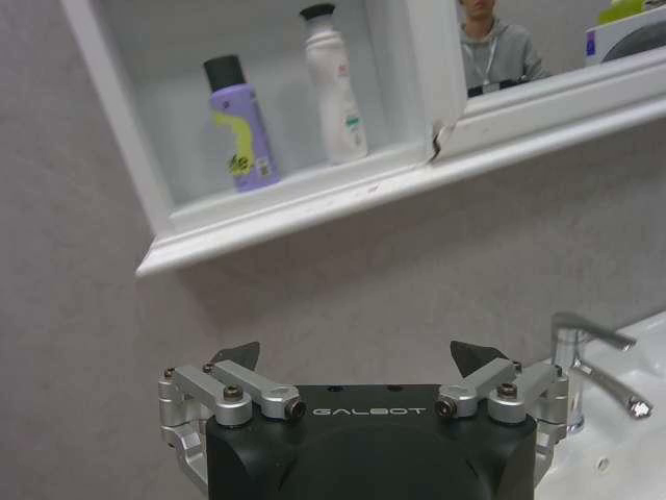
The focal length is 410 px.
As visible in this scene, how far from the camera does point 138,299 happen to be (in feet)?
1.548

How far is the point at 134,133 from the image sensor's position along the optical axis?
346 millimetres

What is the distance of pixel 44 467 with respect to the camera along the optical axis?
0.488 m

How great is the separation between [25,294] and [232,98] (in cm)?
31.1

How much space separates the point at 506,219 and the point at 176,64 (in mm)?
467

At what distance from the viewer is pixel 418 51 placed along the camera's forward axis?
38.1 cm

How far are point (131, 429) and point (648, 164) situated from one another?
2.770 ft

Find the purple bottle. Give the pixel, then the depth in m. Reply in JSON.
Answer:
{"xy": [241, 125], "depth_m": 0.376}

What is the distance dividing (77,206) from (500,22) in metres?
0.498

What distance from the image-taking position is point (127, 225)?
45.1 cm

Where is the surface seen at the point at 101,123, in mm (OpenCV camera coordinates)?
(-241, -135, 420)

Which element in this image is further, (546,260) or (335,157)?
(546,260)

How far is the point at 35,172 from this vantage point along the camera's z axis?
41.5 cm

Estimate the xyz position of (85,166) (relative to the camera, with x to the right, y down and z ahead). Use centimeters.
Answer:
(-26.0, -9.2, 42.6)

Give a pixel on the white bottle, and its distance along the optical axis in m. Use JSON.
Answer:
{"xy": [334, 86], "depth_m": 0.396}

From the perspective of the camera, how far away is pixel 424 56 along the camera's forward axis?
383 mm

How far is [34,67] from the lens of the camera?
39.3 cm

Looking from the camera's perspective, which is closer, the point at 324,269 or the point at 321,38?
the point at 321,38

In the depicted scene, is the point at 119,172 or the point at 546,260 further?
the point at 546,260
